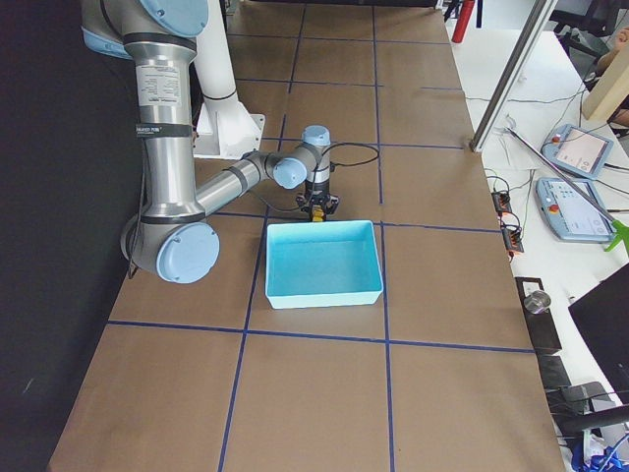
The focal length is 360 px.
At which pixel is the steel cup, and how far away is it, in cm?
(537, 302), 108.6 cm
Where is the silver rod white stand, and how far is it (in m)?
(619, 231), 1.250 m
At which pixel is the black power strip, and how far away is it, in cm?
(511, 235), 128.5 cm
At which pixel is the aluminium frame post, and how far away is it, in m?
(540, 15), 1.016 m
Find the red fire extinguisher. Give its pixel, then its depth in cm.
(458, 34), 209.5 cm
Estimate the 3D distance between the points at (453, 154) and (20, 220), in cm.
138.6
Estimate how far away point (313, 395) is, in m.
0.930
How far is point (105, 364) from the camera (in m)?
0.975
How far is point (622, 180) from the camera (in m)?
1.501
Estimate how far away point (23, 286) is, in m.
0.835
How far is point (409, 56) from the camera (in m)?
1.855
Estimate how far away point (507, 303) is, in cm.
107.2
